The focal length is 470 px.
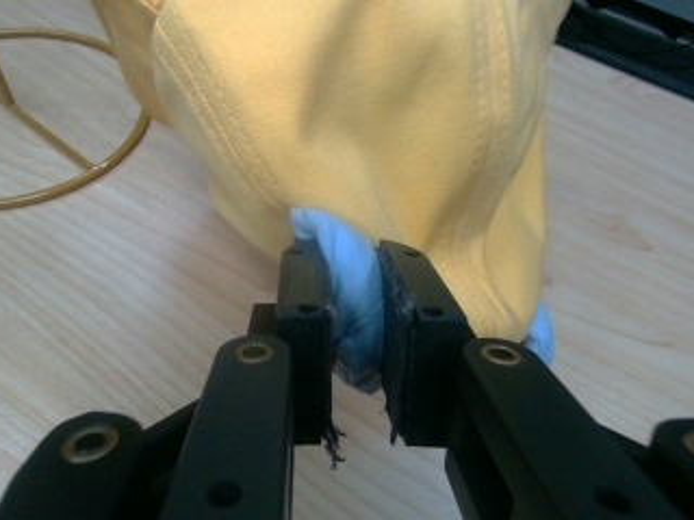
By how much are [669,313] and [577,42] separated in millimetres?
1795

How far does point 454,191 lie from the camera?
14.4 centimetres

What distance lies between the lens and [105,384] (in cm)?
18.9

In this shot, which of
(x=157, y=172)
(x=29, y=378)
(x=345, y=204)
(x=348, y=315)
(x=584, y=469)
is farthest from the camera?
(x=157, y=172)

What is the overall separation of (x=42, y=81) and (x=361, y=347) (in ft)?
0.988

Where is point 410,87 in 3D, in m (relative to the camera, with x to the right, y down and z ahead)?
(0.019, -0.051, 0.141)

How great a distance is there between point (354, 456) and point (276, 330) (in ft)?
0.453

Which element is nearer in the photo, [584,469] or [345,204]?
[584,469]

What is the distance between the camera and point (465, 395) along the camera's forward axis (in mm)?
72

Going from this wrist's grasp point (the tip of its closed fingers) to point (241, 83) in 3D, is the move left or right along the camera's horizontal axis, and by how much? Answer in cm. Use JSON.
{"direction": "left", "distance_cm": 2.6}

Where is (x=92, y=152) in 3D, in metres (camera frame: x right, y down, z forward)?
(-0.146, -0.062, 0.256)

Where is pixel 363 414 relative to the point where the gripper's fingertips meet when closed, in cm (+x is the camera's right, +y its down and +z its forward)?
(0.8, 6.1, 9.3)

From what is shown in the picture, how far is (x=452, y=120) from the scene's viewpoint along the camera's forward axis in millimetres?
144

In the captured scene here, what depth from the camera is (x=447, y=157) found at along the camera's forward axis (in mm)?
146

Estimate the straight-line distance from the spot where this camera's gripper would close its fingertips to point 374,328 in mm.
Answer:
21

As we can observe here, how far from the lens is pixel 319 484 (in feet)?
0.613

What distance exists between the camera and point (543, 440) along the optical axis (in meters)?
0.057

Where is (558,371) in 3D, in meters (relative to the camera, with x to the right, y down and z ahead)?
(0.101, 0.054, 0.238)

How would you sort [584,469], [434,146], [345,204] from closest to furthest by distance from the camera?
[584,469] < [345,204] < [434,146]

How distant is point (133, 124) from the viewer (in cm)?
27.5

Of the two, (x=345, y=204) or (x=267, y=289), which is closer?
(x=345, y=204)

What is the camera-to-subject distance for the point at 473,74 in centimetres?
14.0

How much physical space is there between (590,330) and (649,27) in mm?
1925

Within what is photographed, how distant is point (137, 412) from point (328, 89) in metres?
0.149

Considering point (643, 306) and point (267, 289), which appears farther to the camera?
point (643, 306)

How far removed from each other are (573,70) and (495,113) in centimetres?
31.4

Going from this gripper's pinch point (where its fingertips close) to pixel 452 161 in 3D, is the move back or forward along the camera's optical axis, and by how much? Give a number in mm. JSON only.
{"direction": "forward", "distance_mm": 34}
